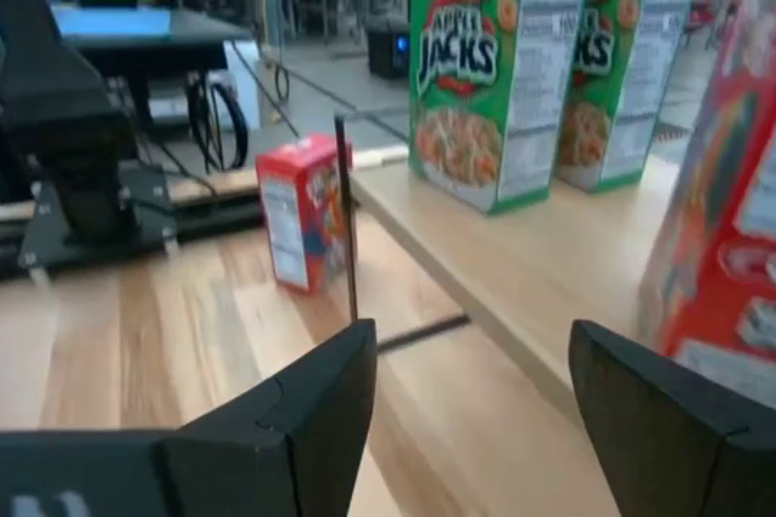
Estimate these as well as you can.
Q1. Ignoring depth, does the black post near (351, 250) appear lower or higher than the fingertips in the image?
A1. Higher

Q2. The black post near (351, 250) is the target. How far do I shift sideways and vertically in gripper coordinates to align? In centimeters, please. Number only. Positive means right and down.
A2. [-6.4, 4.2]

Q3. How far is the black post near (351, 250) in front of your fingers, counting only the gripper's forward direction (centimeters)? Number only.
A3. 18.7

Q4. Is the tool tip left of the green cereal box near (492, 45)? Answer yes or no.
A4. Yes

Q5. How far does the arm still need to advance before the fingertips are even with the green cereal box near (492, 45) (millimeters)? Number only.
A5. 117

